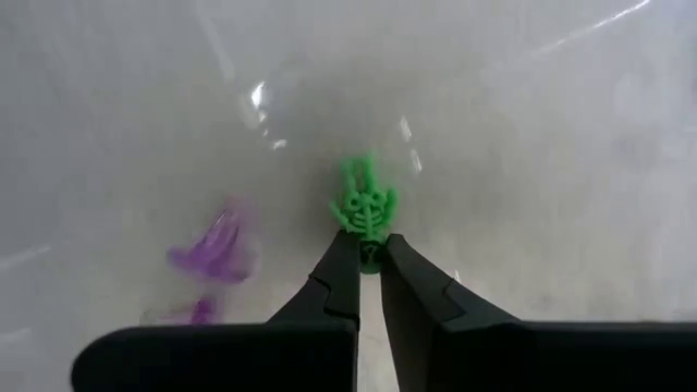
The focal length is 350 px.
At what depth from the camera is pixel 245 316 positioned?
10.7 cm

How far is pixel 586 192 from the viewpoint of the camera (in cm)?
11.2

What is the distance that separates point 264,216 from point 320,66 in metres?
0.045

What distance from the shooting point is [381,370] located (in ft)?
0.383

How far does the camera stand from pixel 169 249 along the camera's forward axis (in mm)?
103

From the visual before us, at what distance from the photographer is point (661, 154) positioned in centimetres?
11.3

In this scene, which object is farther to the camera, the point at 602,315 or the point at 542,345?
the point at 602,315

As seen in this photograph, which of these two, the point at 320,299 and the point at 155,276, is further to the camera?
the point at 155,276

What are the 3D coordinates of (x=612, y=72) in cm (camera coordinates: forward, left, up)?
(10.7, -8.1, 3.7)

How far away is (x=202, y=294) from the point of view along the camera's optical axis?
10.6cm

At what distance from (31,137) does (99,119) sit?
0.062ft

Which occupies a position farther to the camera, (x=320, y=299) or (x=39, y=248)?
(x=39, y=248)

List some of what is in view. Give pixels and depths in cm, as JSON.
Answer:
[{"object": "purple trinket", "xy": [215, 249], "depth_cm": 10.4}]

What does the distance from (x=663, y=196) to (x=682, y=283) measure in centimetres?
3.3

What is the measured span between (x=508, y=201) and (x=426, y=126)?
36mm

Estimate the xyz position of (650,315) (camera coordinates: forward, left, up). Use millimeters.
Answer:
(122, -106, -43)

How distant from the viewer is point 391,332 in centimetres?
9.0

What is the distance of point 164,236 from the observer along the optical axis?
0.102 metres
